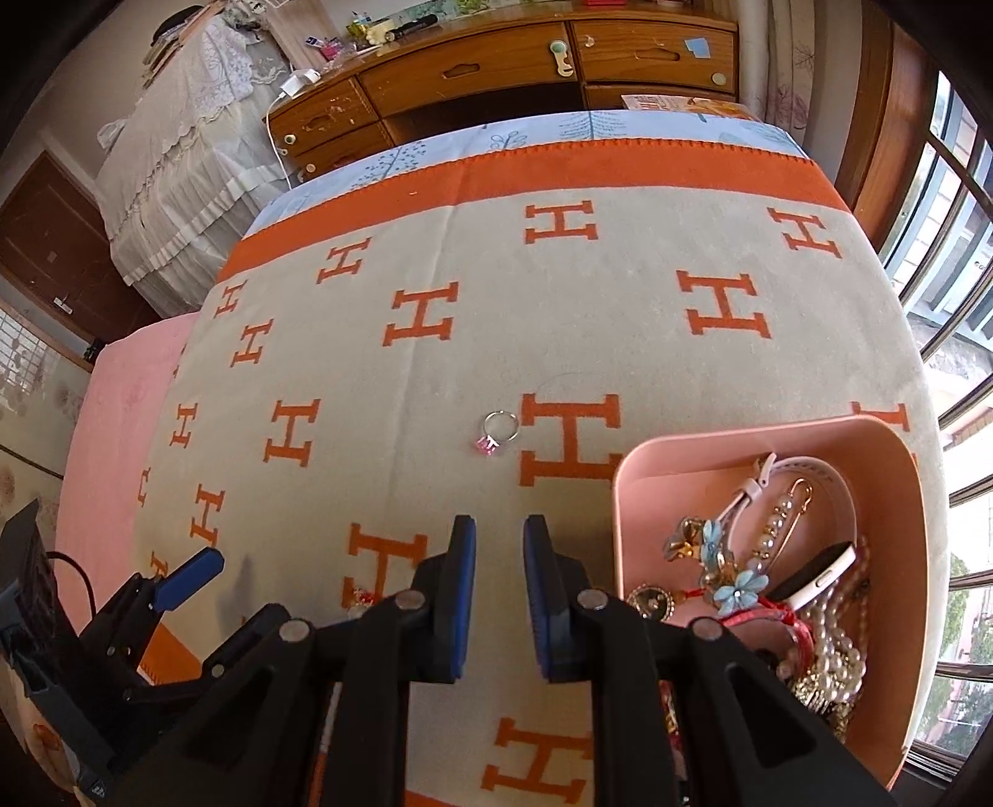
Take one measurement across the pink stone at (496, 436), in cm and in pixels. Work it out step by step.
Physical size ≈ 2.2 cm
Edges: (490, 455), (506, 411)
Size in pixels = sqrt((506 - 490)^2 + (455 - 411)^2) = 47 px
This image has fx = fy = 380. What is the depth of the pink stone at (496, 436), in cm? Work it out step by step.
Depth = focal length * physical size / size in pixels = 380 * 2.2 / 47 = 17.8 cm
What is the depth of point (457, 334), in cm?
20.7
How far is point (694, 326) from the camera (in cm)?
16.9
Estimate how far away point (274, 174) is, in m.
0.841
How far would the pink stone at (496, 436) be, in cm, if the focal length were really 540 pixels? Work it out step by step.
Depth = focal length * physical size / size in pixels = 540 * 2.2 / 47 = 25.3 cm
